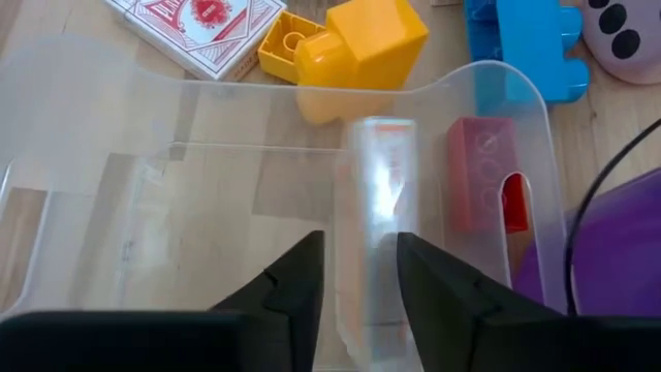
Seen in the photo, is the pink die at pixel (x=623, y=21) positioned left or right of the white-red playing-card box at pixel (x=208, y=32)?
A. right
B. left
A
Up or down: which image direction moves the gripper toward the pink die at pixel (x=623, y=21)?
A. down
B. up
B
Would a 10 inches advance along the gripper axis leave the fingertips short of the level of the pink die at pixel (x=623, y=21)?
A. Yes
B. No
B
